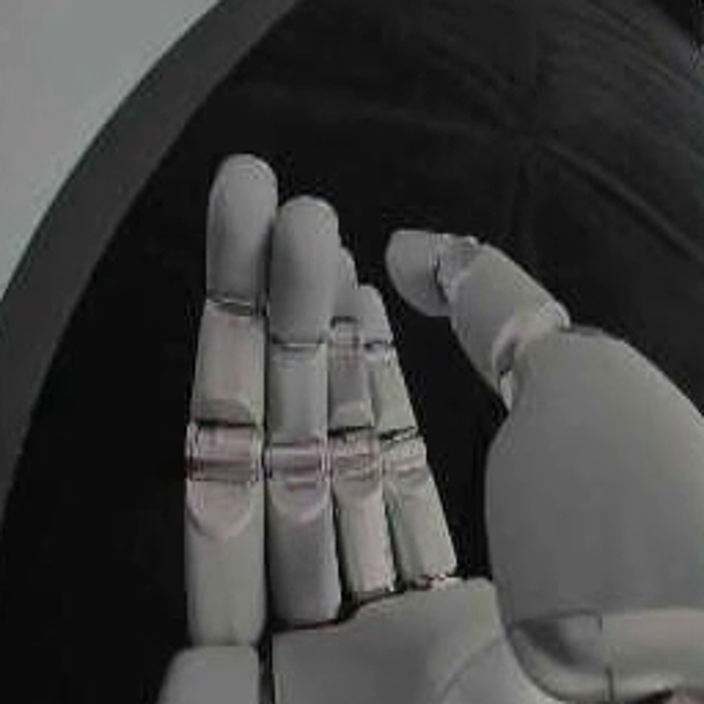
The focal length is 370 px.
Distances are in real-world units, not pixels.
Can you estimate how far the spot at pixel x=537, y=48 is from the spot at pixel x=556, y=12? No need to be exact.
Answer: approx. 40 cm
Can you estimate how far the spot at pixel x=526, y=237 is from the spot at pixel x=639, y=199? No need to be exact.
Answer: approx. 52 cm
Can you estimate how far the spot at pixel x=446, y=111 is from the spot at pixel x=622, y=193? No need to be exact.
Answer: approx. 58 cm
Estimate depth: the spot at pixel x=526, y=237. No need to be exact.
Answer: approx. 78 cm
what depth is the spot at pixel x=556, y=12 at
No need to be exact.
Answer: approx. 119 cm
